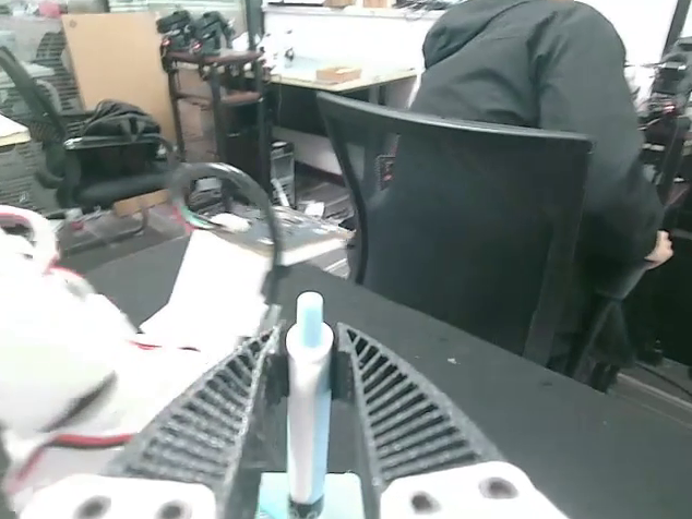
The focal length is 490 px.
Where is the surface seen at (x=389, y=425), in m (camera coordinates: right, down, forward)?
(0.008, 0.032, 0.094)

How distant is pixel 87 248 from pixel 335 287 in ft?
5.898

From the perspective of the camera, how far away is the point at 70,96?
2275 millimetres

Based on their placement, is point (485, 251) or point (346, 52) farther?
point (346, 52)

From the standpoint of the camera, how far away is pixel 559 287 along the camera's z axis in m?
0.649

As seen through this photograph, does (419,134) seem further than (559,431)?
Yes

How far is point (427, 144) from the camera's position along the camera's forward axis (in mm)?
663

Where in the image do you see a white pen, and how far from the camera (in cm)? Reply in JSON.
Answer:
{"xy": [309, 401], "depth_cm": 13.2}

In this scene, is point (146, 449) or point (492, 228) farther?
point (492, 228)

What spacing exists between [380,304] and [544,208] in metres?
0.240

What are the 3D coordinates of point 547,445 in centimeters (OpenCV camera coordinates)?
(16.3, 15.0, 39.6)

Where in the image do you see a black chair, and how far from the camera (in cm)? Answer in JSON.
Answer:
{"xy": [467, 226], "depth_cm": 69.2}

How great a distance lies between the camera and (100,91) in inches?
84.56

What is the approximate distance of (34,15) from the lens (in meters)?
2.088

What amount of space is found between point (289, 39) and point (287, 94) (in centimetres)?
43.1

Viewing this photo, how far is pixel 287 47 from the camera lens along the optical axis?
2.649m

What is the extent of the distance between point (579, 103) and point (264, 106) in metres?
1.772

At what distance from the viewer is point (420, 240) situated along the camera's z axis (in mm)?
758

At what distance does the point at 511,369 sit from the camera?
467mm
